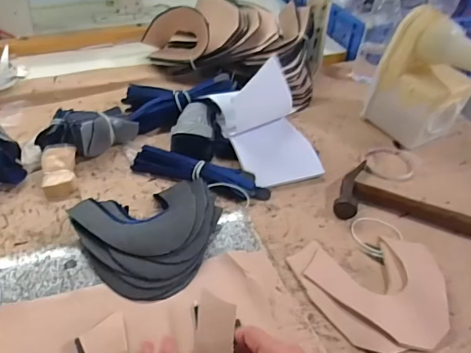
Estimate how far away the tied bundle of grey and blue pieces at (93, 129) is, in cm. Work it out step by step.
Opposite edges: (37, 135), (138, 133)
True size ≈ 17.5 cm
Apparent size = √((138 - 37)² + (135 - 133)²) = 101 px
Focal length ≈ 420 px
Depth = focal length · true size / apparent size = 420 · 17.5 / 101 = 72.8 cm
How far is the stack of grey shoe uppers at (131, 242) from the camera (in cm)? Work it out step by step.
Opposite edges: (67, 215), (220, 215)
True size ≈ 20.4 cm
Apparent size = 220 - 67 = 153 px
Depth = focal length · true size / apparent size = 420 · 20.4 / 153 = 56.0 cm
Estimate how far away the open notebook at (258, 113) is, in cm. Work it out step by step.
Opposite edges: (269, 58), (319, 177)
True size ≈ 21.1 cm
Apparent size = √((319 - 269)² + (177 - 58)²) = 129 px
Depth = focal length · true size / apparent size = 420 · 21.1 / 129 = 68.7 cm
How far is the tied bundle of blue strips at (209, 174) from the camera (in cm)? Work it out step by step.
Opposite edges: (134, 157), (270, 193)
True size ≈ 22.7 cm
Apparent size = √((270 - 134)² + (193 - 157)²) = 141 px
Depth = focal length · true size / apparent size = 420 · 22.7 / 141 = 67.6 cm
